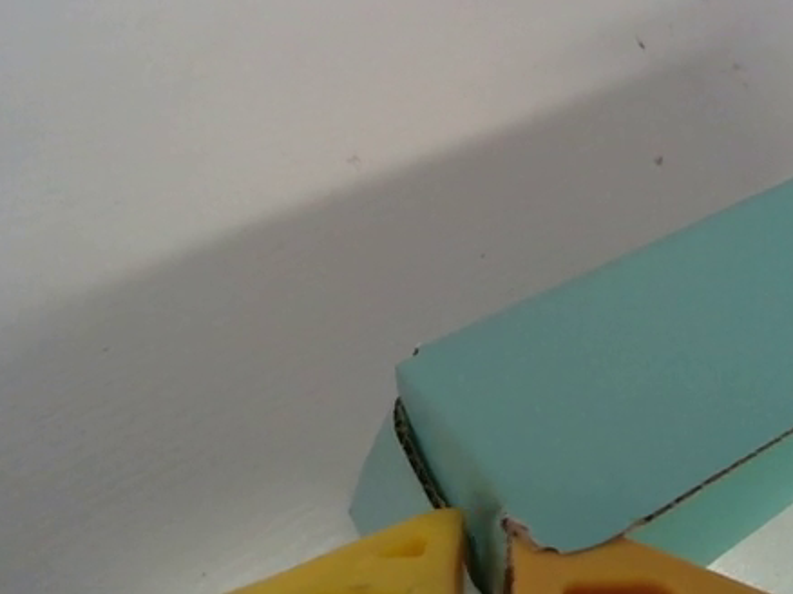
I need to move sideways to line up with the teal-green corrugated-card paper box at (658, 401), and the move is 0.023 m right.
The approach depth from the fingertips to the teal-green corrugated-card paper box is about 0.011 m.
